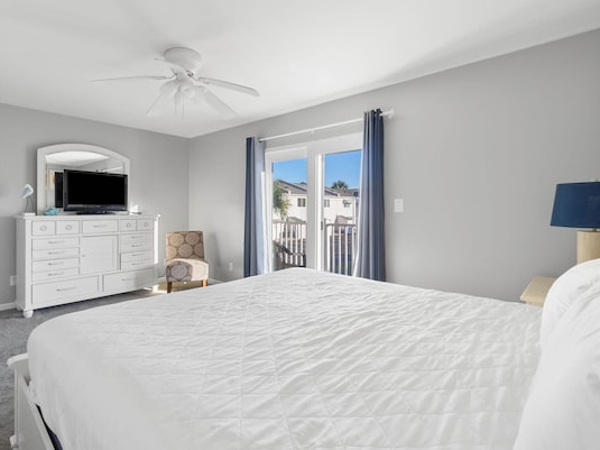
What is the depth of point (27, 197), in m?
4.113
